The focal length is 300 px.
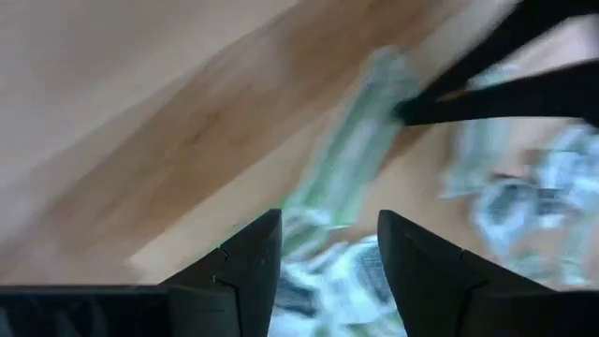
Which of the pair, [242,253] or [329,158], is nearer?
[242,253]

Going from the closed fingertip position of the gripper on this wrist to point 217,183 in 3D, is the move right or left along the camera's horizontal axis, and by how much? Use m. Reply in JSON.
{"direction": "left", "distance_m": 0.043}

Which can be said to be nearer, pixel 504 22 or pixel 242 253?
pixel 242 253

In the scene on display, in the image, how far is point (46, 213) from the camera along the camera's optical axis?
0.328ft

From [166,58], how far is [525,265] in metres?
0.269

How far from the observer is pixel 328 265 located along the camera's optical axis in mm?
147

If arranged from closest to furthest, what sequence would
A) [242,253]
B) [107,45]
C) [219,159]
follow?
[242,253] → [107,45] → [219,159]

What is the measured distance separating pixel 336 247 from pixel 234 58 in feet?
0.318

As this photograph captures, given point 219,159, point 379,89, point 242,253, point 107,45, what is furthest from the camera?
point 379,89

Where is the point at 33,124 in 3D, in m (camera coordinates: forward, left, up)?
(0.094, 0.084, 0.014)

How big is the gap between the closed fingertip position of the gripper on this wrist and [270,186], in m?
0.034

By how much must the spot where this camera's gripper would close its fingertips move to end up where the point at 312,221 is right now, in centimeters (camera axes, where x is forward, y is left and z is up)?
(3.1, 0.5, -0.4)

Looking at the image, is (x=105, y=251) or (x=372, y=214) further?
(x=372, y=214)

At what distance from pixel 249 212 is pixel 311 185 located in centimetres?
3.0

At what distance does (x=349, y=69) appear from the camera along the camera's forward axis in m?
0.133

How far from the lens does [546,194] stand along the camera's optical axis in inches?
8.31

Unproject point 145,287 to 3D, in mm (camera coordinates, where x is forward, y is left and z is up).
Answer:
(35, 18, -14)

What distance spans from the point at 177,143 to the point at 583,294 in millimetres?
112

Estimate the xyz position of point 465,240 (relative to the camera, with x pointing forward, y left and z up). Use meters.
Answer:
(0.191, -0.104, -0.044)

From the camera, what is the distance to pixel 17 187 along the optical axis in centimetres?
9.5

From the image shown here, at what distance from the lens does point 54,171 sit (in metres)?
0.098

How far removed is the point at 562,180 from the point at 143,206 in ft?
0.880

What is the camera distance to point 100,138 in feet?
0.334

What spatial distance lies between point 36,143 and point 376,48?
0.133 m

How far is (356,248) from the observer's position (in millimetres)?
152

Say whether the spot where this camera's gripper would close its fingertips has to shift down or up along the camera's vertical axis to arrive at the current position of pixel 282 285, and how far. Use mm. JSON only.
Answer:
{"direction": "down", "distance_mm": 32}

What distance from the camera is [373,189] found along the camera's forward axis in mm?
153
